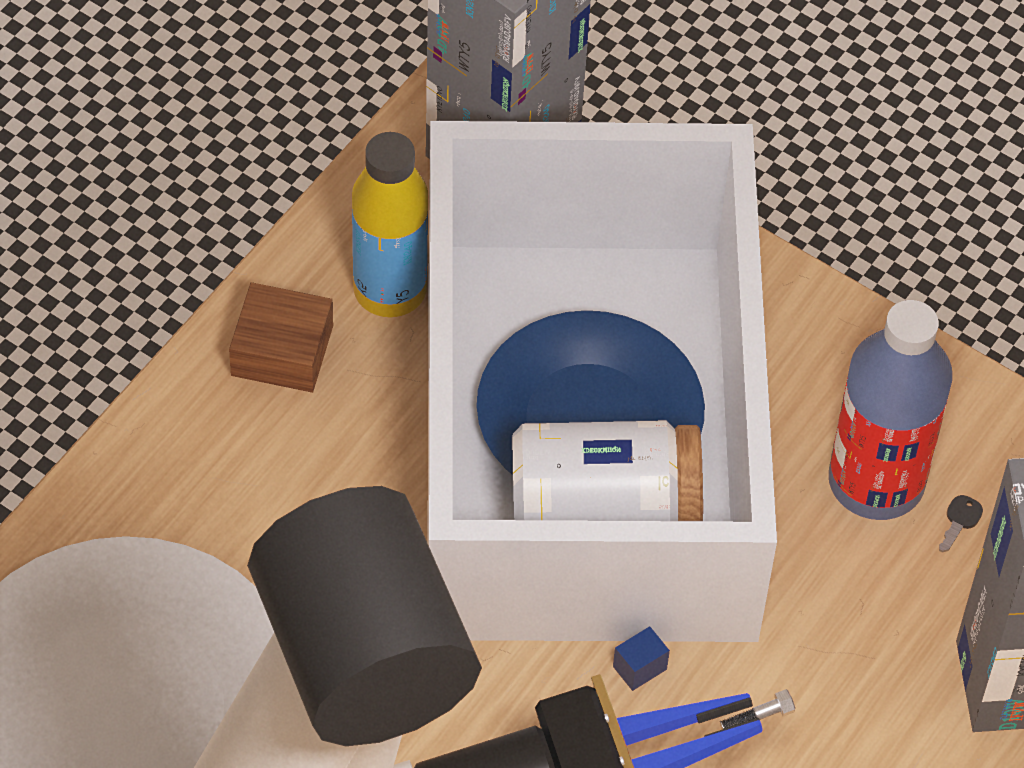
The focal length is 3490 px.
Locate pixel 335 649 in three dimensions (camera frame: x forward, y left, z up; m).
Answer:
(1.627, 0.082, -0.124)

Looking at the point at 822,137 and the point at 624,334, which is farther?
the point at 822,137

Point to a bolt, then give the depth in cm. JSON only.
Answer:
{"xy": [763, 710], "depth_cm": 194.1}

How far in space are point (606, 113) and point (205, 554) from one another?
4.592ft

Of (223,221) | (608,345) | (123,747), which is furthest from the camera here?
(223,221)

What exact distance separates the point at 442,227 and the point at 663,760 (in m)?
0.381

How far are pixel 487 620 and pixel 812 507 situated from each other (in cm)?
22.5

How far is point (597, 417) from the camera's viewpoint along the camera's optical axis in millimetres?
2186

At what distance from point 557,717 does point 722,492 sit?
0.880ft

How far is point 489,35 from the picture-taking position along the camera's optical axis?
213.8 cm

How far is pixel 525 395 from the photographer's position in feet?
7.188

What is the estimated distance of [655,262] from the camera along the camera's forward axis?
2256mm

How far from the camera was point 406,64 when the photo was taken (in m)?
3.451

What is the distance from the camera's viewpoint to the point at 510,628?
6.869 feet

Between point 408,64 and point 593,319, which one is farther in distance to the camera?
point 408,64

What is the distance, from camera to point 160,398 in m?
2.192

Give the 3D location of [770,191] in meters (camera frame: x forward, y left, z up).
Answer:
(3.381, -0.250, 0.186)

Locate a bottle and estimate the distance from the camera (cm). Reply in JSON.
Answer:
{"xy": [390, 228], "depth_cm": 214.7}

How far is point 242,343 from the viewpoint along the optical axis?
85.73 inches
